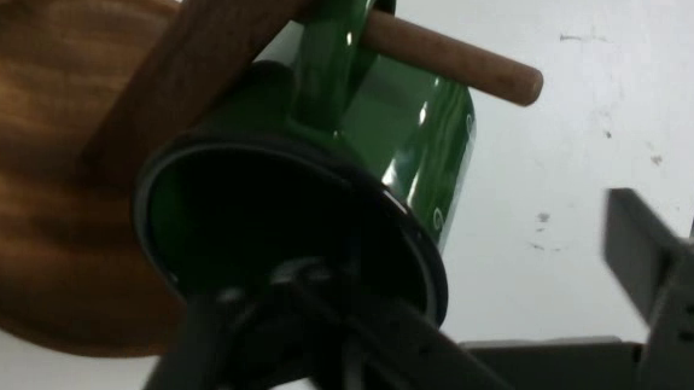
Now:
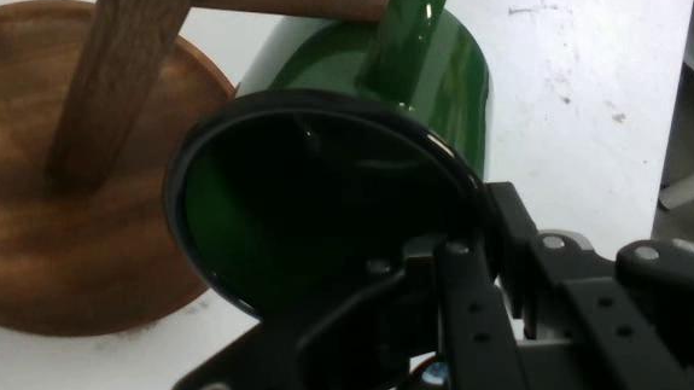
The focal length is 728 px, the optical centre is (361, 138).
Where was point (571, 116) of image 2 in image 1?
[611, 151]
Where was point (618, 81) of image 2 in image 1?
[658, 123]
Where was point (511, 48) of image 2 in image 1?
[559, 74]
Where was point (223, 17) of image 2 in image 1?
hidden
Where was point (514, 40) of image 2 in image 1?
[563, 66]
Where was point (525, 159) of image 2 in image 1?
[564, 189]
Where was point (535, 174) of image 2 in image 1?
[572, 205]
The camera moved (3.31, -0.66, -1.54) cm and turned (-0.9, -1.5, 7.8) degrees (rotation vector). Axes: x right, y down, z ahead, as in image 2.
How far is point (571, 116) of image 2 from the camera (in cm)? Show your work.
Same point in image 1: (611, 151)
Lens distortion: small
With the camera's turn undone = (611, 151) rotated by (0.9, 1.5, -7.8) degrees = (631, 104)
Disparity in x = 631 - 571 = 60 px
Pixels from centre = 631 - 361 = 270 px
Depth = (focal length × move right - pixels from centre × move ahead) / disparity = (728 × 3.31 - 270 × (-1.54)) / 60 = (2409.68 - (-415.8)) / 60 = 2825.48 / 60 = 47.1 cm
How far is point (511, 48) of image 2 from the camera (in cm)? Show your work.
Same point in image 1: (559, 74)
Lens distortion: small
With the camera's turn undone = (559, 74) rotated by (0.9, 1.5, -7.8) degrees = (569, 34)
Disparity in x = 569 - 511 = 58 px
Pixels from centre = 569 - 361 = 208 px
Depth = (focal length × move right - pixels from centre × move ahead) / disparity = (728 × 3.31 - 208 × (-1.54)) / 58 = (2409.68 - (-320.32)) / 58 = 2730 / 58 = 47.1 cm
